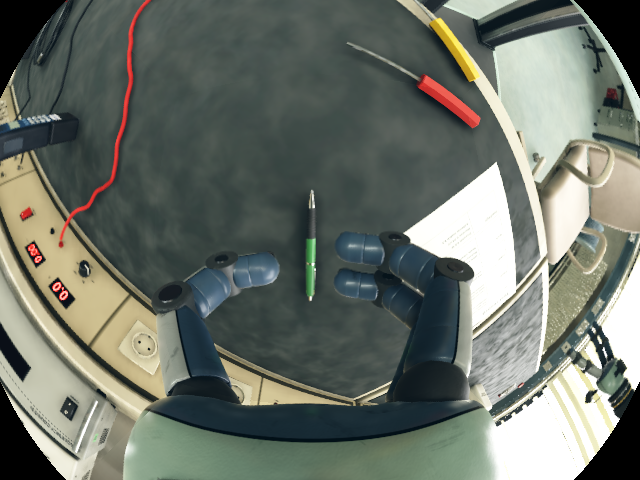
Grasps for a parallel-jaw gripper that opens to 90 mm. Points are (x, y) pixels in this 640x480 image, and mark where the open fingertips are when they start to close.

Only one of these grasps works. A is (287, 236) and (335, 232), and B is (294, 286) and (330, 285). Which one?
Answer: A

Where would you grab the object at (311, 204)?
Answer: [[296, 252], [325, 252]]

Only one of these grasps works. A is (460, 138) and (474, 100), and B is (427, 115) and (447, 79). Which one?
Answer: B

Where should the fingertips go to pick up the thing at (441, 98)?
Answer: [[411, 96], [423, 69]]

